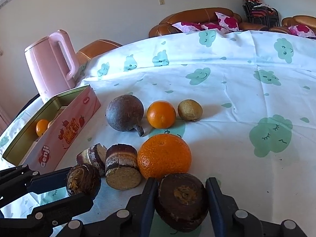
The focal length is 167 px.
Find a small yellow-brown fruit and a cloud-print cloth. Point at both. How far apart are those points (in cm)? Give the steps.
Small yellow-brown fruit: pixel (190, 113), depth ≈ 18.9 cm
Cloud-print cloth: pixel (273, 120), depth ≈ 17.2 cm
Gap across the image ≈ 9.8 cm
Depth gap = 18.9 - 17.2 = 1.7 cm
Total distance = √(gap across the image² + depth gap²) = √(9.8² + 1.7²) = 9.9 cm
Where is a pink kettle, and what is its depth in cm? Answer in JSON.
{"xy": [51, 66], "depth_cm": 35.8}
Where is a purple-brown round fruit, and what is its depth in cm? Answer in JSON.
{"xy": [125, 113], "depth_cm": 18.5}
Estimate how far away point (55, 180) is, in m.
0.125
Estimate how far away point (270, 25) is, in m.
2.516
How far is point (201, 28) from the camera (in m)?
2.004
